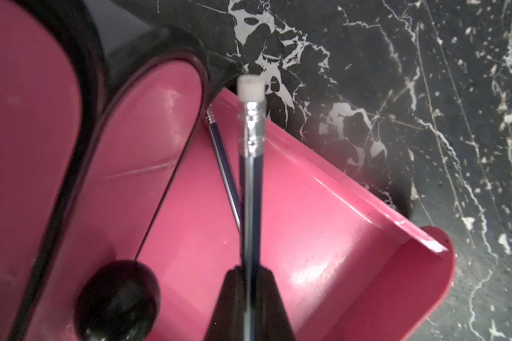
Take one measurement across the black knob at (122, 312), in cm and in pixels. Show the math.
Real span ≈ 2.9 cm
Opposite edges: (87, 283), (148, 334)
Span in the image = √((148 − 87)² + (334 − 283)²) = 80 px
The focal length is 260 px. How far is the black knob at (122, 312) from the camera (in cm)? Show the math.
Distance from the camera = focal length × real span ÷ span in the image = 260 × 2.9 ÷ 80 = 9.4 cm
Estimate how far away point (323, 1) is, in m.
0.160
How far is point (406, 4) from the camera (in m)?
0.149
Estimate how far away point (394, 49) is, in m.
0.152
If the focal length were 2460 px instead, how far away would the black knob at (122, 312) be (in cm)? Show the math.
Distance from the camera = focal length × real span ÷ span in the image = 2460 × 2.9 ÷ 80 = 89.2 cm
